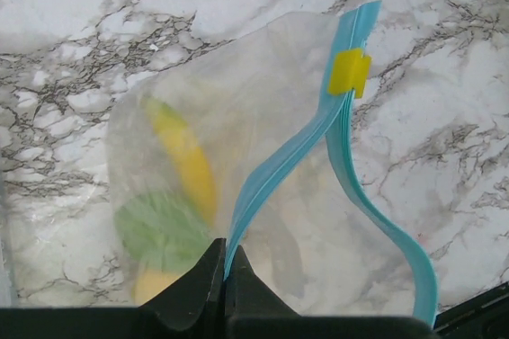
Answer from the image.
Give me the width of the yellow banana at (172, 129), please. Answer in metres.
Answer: Approximately 0.032 metres.
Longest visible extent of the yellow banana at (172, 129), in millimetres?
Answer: My estimate is 128 millimetres.
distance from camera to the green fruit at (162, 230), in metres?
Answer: Approximately 0.349 metres.
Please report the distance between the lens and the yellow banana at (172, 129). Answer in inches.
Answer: Around 14.0 inches.
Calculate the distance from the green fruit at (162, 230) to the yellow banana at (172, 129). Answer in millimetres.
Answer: Somewhere around 102 millimetres.
